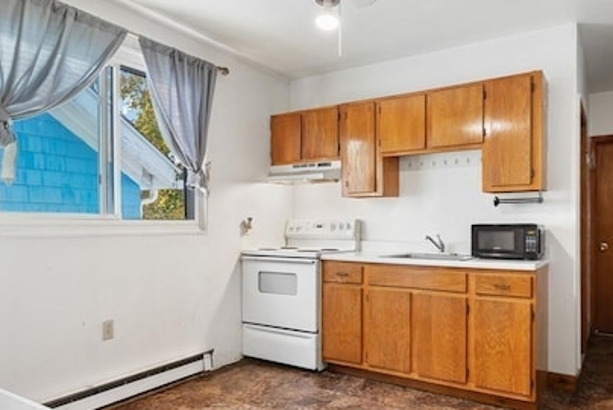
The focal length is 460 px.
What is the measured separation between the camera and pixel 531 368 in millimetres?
2610

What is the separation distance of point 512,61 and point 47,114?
3128 mm

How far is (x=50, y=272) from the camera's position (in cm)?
273

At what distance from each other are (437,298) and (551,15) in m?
2.04

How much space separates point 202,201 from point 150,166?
0.45 meters

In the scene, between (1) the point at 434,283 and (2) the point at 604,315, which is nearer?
(1) the point at 434,283

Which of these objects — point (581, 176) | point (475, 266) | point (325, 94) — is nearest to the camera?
point (475, 266)

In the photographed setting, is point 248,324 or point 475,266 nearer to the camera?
point 475,266

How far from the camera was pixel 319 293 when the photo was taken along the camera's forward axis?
140 inches

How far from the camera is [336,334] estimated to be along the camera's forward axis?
3.48 metres

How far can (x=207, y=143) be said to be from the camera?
367cm

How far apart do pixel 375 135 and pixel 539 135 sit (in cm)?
122

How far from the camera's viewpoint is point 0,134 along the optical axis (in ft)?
8.12

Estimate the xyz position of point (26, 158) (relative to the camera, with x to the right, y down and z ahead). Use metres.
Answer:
(-1.56, -0.25, 2.77)

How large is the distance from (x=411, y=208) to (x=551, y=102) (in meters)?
1.31

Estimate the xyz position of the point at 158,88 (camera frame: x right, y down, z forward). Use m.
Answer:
(-1.01, -0.80, 3.34)

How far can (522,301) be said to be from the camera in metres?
2.66

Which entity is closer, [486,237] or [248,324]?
[486,237]

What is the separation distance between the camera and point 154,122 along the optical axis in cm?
346

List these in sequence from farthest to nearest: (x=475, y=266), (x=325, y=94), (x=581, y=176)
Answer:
(x=325, y=94)
(x=581, y=176)
(x=475, y=266)

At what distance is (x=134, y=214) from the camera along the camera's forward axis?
330cm

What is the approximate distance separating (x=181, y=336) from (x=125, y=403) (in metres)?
0.57

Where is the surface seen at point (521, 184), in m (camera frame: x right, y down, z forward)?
(1.45, -0.14, 2.99)
